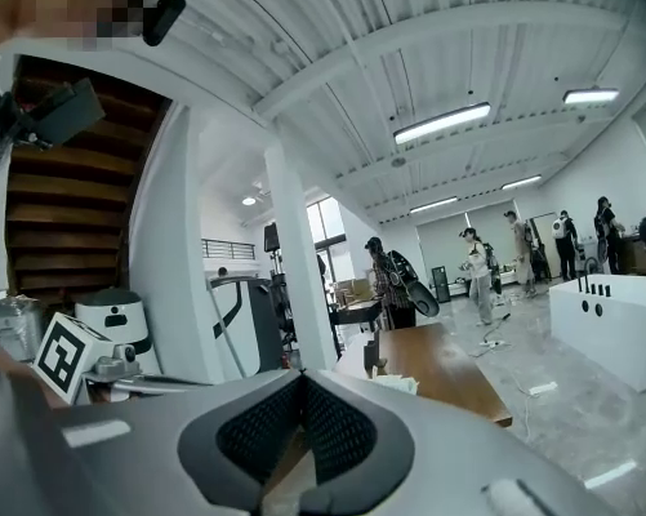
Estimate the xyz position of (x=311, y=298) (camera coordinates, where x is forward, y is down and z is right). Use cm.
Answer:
(153.4, 32.5, -9.0)

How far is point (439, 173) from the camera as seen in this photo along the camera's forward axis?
3539mm

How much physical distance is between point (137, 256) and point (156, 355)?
105.9cm

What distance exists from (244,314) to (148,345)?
81.4cm

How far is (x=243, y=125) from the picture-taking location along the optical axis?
58.62 inches

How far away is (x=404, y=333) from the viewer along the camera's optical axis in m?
1.16

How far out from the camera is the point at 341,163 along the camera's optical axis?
2.89 metres

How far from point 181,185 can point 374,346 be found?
1434 mm

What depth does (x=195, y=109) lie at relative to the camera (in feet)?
3.78

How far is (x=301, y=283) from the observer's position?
1.59m

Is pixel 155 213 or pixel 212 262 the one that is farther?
pixel 212 262

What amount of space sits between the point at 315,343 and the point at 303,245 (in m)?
0.81

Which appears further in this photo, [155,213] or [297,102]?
[297,102]

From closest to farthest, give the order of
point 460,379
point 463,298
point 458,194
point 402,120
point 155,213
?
point 460,379 → point 155,213 → point 402,120 → point 458,194 → point 463,298

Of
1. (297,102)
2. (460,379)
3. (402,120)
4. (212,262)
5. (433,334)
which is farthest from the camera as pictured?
(212,262)

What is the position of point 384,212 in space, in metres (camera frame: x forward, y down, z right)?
(4.856, -1.164, 1.568)

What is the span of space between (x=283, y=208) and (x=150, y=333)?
5.448 feet

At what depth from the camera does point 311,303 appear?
1531mm

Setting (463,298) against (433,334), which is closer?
(433,334)

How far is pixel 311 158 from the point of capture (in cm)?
253.6

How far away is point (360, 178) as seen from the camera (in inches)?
120.89

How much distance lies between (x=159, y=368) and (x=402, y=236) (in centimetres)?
589.3

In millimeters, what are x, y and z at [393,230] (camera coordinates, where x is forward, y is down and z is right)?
(5608, -822, 2073)
